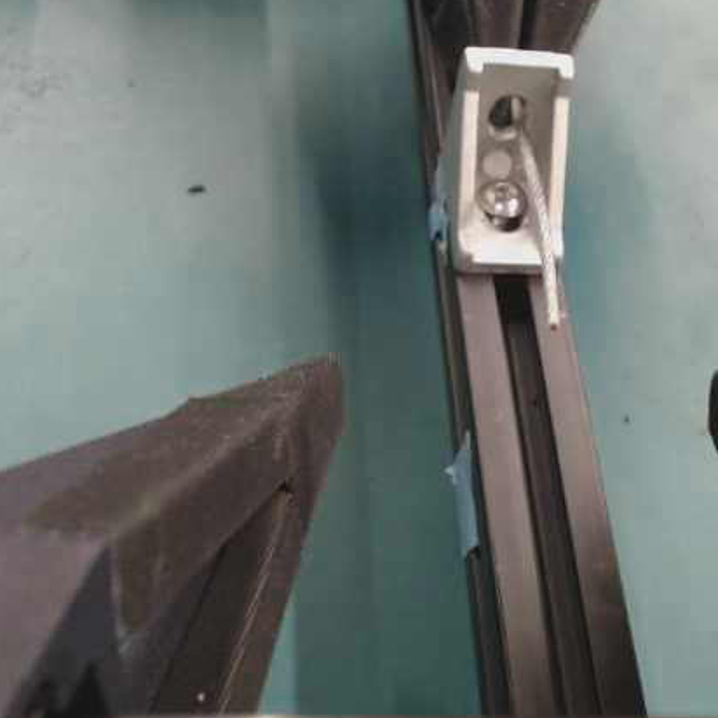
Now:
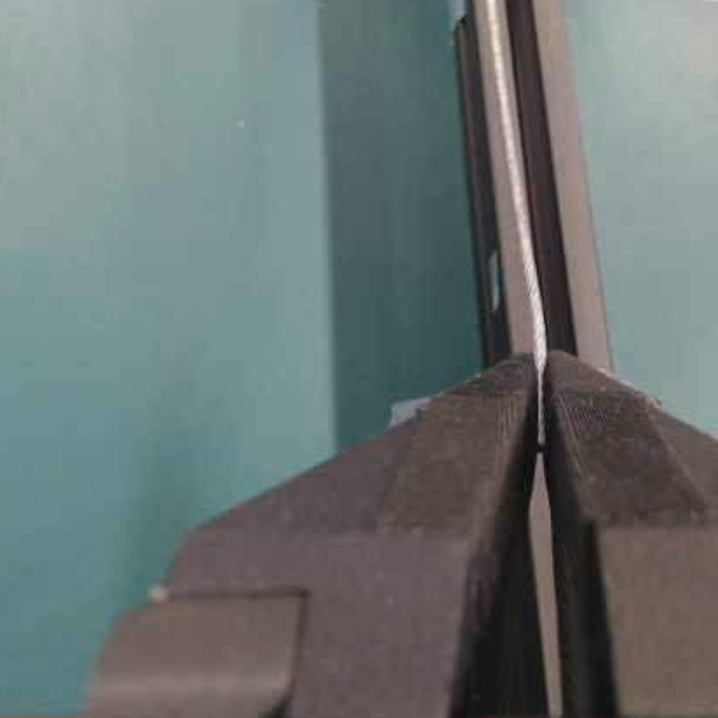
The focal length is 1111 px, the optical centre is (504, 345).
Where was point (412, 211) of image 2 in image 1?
out of view
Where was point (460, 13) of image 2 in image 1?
[474, 542]
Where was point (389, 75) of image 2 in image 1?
[385, 603]
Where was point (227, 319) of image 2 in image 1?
out of view
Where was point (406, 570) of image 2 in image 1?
moved
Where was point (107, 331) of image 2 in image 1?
out of view
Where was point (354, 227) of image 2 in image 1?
out of view
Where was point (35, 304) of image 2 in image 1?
out of view
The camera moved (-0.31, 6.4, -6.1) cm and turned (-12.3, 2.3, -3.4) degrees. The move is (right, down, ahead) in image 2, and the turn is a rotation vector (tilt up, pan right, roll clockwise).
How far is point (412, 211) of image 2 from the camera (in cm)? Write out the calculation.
In image 1: out of view, so can't triangulate
Depth ≈ 24.6 cm
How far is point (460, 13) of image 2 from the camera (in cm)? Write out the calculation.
In image 1: (474, 542)
Lens distortion: small
Corrected for the turn = (474, 542) rotated by (12.3, -2.3, 3.4) degrees = (425, 298)
Parallax in y = 298 - 13 = 285 px
Pixels from centre = 298 - 345 = -47 px
Depth = (focal length × move down - pixels from centre × move ahead) / parallax = (1111 × 6.4 - (-47) × (-6.1)) / 285 = (7110.4 - 286.7) / 285 = 6823.7 / 285 = 23.9 cm
